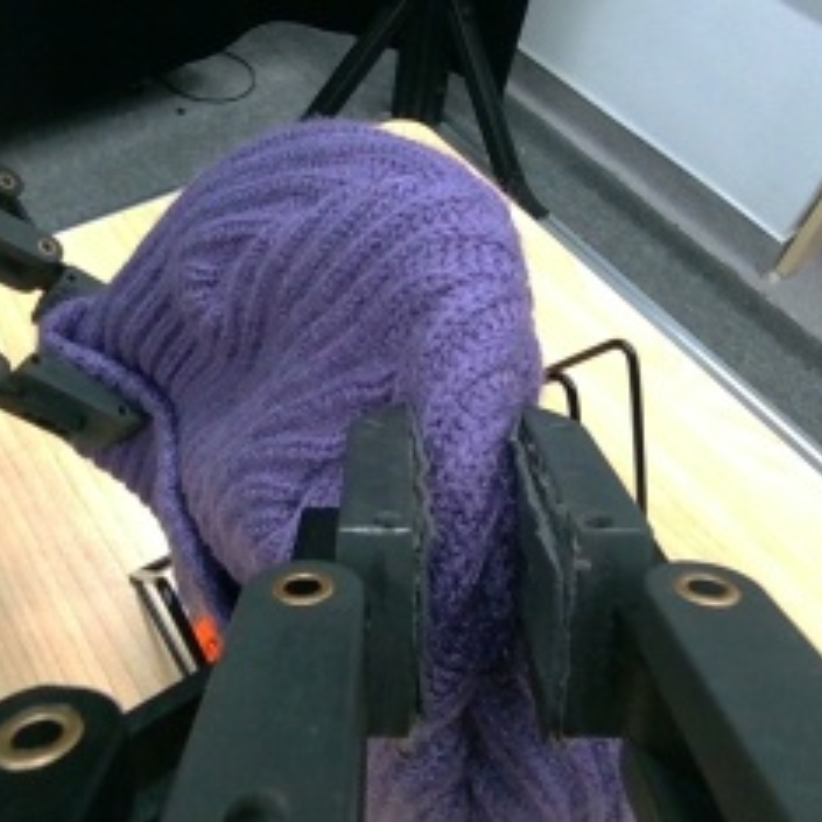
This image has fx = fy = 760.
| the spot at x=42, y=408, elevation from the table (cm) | 17.2 |
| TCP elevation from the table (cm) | 25.4 |
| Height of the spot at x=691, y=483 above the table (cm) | 0.0 |
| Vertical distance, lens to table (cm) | 34.8 |
